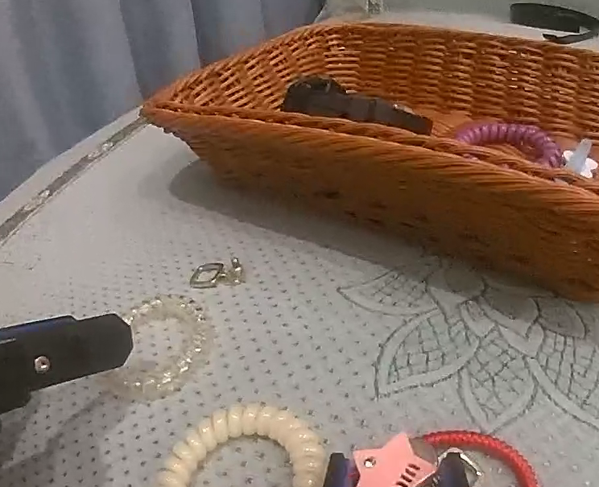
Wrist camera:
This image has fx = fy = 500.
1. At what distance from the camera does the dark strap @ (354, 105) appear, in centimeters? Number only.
20.3
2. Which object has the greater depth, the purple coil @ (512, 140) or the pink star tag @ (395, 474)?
purple coil
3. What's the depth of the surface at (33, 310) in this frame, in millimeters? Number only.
239
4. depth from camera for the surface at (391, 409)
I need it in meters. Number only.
0.147
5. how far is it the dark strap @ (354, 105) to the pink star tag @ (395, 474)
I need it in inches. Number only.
5.7
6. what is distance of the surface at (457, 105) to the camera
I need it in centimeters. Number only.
31.4
